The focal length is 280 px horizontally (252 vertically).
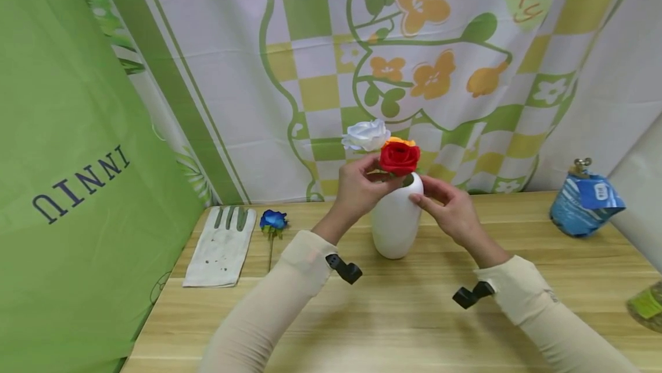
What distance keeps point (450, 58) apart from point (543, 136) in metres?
0.309

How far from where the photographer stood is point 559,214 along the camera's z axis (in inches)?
24.75

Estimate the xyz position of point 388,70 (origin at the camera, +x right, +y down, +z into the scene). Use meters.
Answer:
(0.102, -0.229, 0.499)

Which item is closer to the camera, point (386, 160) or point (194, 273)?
point (386, 160)

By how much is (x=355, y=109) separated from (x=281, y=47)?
184mm

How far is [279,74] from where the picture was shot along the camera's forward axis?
0.508 m

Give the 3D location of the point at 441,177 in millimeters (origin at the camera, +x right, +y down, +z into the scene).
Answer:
(270, -24, 693)

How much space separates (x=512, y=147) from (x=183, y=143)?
0.775 meters

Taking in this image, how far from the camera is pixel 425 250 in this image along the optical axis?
2.065 ft

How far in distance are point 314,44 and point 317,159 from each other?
26.4cm

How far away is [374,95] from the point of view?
0.534 m

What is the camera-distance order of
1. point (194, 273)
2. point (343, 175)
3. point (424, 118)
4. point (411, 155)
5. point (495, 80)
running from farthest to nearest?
point (194, 273) > point (424, 118) > point (495, 80) > point (343, 175) > point (411, 155)

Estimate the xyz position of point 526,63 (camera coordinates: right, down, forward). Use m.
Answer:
(0.338, -0.236, 0.489)

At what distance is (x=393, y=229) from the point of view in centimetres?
51.6

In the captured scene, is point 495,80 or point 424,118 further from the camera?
point 424,118

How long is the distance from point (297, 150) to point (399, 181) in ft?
1.010

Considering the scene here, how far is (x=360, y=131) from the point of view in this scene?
43.4cm

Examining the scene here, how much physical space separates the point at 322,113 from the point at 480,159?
0.399 m

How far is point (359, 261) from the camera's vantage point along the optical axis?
2.050 feet

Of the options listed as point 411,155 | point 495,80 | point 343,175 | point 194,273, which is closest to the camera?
point 411,155

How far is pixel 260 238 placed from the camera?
0.703 meters

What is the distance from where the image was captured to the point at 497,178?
2.343ft

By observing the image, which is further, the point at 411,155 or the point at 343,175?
the point at 343,175
